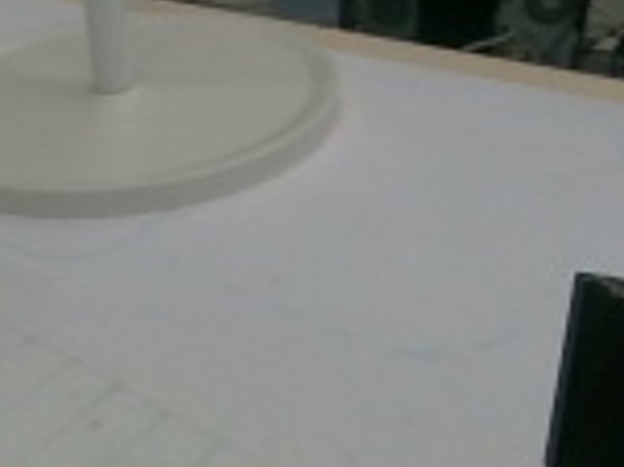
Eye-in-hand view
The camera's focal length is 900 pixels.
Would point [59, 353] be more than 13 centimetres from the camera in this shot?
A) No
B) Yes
B)
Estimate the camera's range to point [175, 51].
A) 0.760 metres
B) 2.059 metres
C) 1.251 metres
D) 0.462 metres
D)
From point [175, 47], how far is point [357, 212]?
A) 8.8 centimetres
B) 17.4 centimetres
B)
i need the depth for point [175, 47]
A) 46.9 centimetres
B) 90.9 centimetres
A)
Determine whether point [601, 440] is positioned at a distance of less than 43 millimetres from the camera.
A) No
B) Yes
A)
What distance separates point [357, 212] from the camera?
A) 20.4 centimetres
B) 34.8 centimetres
B)
